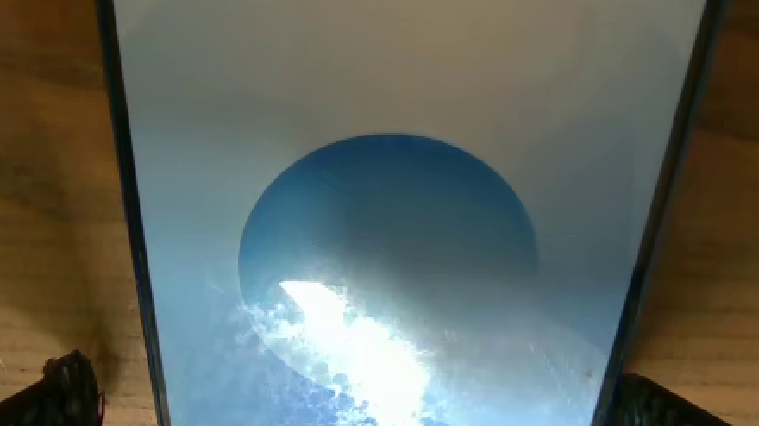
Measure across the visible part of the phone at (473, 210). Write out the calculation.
True size: about 7.6 cm
Edge pixels: (126, 210), (663, 210)
Size in the image = 663 - 126 = 537 px
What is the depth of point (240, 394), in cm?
9.0
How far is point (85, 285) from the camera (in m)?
0.092
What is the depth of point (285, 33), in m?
0.069
